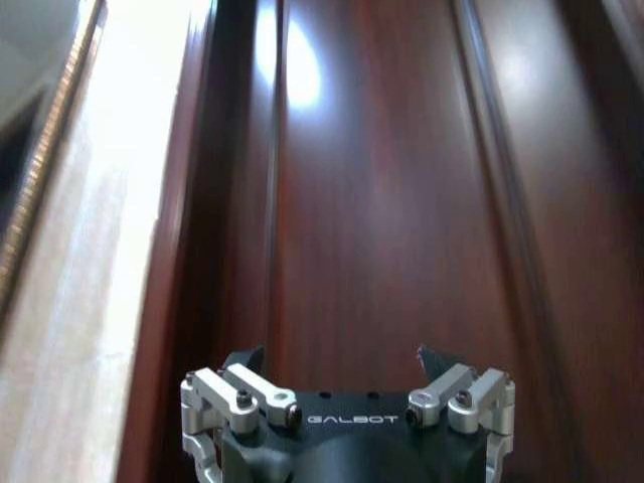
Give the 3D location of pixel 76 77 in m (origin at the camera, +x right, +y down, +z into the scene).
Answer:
(-0.651, -0.332, 0.850)

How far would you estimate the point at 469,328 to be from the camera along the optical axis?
0.419 metres

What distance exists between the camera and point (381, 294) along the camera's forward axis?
497 millimetres

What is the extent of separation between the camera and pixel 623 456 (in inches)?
12.23

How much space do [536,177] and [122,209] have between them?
846mm

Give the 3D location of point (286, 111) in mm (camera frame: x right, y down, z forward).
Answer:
(-90, -232, 743)

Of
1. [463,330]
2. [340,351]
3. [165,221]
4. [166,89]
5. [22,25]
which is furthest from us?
[22,25]

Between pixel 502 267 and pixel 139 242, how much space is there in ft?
2.337

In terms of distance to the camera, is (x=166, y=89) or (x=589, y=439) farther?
(x=166, y=89)

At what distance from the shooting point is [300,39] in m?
0.794

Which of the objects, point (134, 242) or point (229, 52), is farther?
point (229, 52)

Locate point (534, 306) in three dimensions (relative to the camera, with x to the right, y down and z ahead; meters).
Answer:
(0.247, 0.052, 0.386)

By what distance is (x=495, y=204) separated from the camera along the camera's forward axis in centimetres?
44.4

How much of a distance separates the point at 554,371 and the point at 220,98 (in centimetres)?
78.6

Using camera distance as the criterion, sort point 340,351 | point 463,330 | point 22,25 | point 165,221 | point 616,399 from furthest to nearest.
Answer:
point 22,25 → point 165,221 → point 340,351 → point 463,330 → point 616,399

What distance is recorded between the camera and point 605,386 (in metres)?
0.332

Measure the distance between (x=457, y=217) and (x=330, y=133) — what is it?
0.291 meters

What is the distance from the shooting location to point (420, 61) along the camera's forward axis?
584mm

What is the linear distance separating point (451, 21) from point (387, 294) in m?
0.379

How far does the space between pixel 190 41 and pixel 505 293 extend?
2.665 feet

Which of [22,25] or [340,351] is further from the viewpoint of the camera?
[22,25]

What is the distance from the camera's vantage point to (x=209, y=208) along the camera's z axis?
0.711 metres

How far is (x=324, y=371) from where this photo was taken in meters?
0.511
